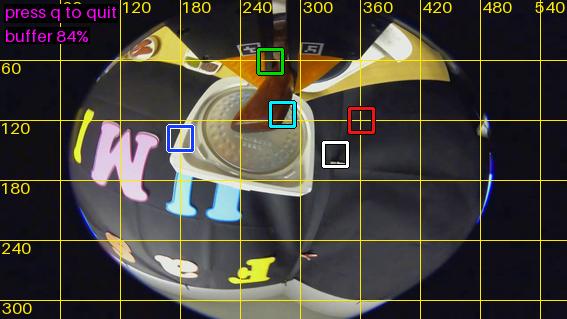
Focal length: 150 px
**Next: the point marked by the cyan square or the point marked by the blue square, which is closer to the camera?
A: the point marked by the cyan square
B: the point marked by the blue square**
A

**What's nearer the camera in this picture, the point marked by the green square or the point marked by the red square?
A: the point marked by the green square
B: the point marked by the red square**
A

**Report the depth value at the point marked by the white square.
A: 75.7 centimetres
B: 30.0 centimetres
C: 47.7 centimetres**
A

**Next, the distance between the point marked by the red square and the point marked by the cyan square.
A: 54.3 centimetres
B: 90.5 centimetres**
B

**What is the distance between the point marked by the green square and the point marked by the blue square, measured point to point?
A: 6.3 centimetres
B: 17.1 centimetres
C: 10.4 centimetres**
B

